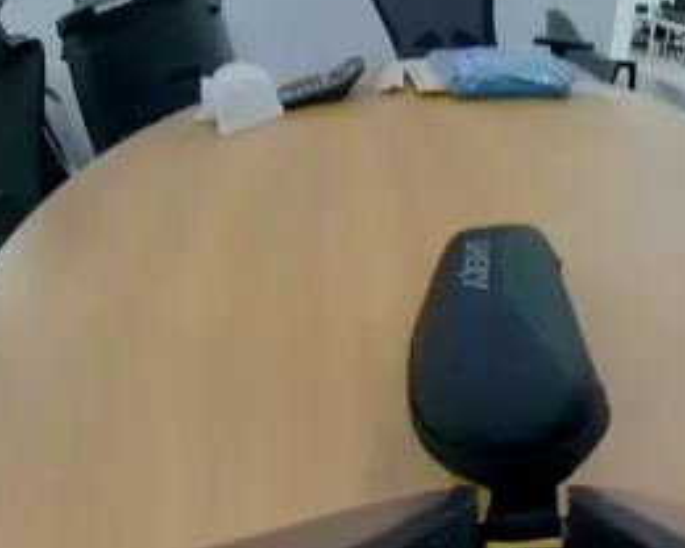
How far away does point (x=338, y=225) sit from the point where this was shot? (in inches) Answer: It's about 12.9 inches away.
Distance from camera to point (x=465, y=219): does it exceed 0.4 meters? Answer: nope
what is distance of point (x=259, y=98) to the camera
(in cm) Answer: Close to 57.0 centimeters.
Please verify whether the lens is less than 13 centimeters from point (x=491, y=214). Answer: nope
